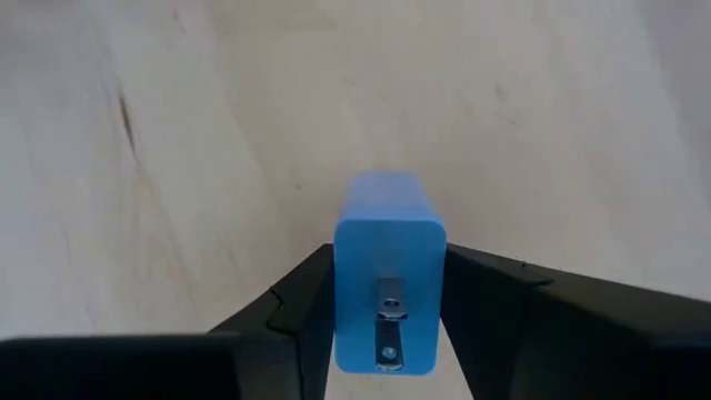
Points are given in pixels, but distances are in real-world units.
The distance from pixel column 100, row 92 to pixel column 306, row 276 is 0.148m.
In the comparison between pixel column 191, row 123 and pixel column 306, row 276, the closer to the camera is pixel column 306, row 276.
From the viewpoint of this photo, pixel column 100, row 92 is 0.162m away.
The distance separating pixel column 439, row 93 and pixel column 47, row 239 is roughly 0.188m.
Pixel column 439, row 93 lies at roughly 0.165m from the camera.
By my estimate, pixel column 326, row 307 is 0.083m from the camera.
